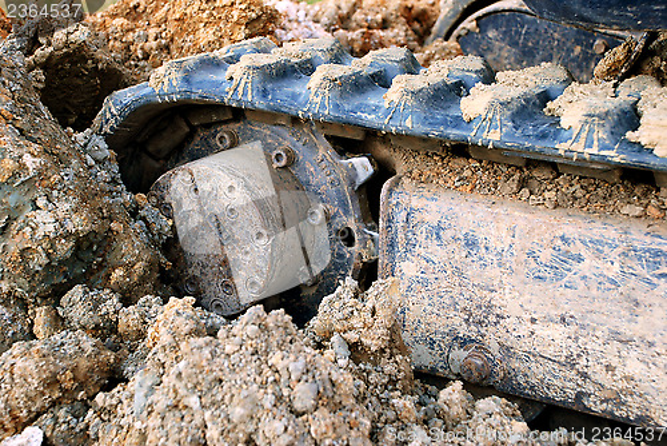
<question>In this picture, how far from the camera is the track tread lug located at (314, 54)?
(A) 193.2 cm
(B) 631.8 cm
(C) 106.8 cm
(D) 349.3 cm</question>
<answer>(C)</answer>
